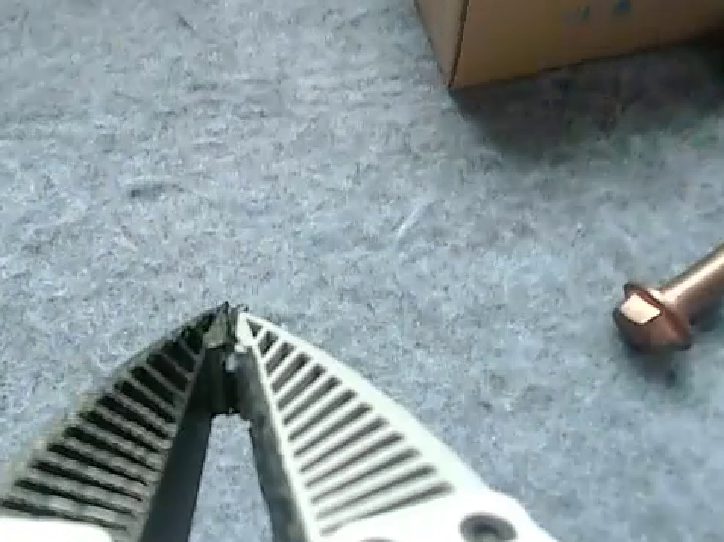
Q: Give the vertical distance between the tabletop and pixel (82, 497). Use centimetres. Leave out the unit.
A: 10.1
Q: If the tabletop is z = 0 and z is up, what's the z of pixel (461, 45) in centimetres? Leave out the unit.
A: 2.5
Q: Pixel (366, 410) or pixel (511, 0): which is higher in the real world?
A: pixel (366, 410)
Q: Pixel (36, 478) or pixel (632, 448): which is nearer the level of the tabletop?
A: pixel (632, 448)
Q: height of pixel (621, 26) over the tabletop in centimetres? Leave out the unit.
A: 1.5
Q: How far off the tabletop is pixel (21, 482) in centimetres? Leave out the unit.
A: 10.2
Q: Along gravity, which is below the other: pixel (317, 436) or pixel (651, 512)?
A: pixel (651, 512)
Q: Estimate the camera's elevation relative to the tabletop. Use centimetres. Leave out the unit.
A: 18.8
